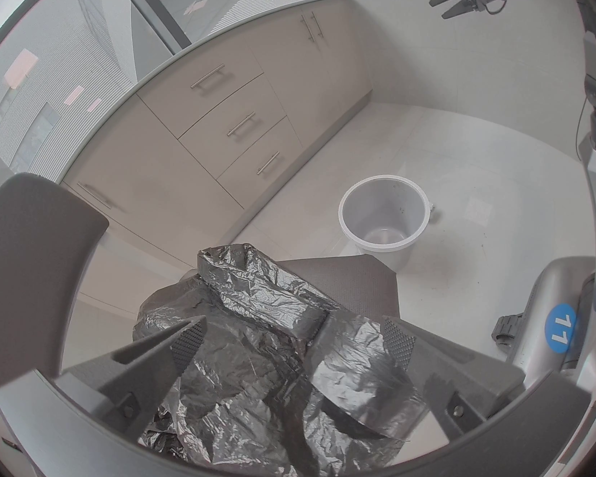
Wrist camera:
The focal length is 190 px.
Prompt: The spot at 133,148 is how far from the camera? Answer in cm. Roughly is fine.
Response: Estimated at 44 cm.

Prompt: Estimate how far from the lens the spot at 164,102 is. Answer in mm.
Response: Roughly 439 mm.

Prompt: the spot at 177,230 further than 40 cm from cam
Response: yes

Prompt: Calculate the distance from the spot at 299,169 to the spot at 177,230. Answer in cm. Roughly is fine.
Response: Estimated: 74 cm.

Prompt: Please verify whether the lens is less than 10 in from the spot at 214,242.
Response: no

